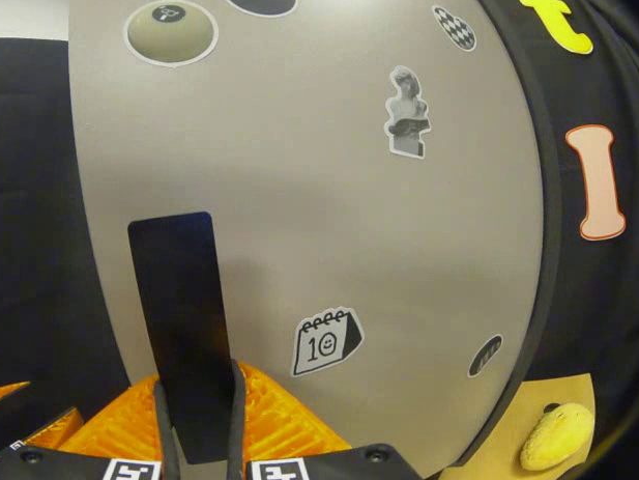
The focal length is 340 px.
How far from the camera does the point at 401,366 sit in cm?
18.9

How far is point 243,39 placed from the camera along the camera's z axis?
13.0 centimetres

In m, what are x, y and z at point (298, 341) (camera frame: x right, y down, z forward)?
(-0.008, 0.056, 0.156)

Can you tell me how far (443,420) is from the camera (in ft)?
0.740

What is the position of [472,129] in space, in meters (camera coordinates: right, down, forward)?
(0.112, -0.080, 0.200)

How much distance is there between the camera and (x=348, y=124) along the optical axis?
0.513 feet

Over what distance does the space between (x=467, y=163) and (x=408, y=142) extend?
0.053m

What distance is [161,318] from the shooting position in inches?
3.79

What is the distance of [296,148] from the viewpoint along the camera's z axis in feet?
0.475

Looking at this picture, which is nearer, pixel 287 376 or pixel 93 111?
pixel 93 111

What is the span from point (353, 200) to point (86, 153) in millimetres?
124

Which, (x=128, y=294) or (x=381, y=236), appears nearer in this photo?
(x=128, y=294)

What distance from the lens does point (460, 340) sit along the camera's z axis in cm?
21.0

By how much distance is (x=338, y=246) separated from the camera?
15.8 cm

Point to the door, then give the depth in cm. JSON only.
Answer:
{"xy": [306, 192], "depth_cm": 14.8}

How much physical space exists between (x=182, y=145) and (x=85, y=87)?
5.6 centimetres

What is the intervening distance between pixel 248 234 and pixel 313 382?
9.6 centimetres

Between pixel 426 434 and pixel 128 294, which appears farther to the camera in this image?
pixel 426 434
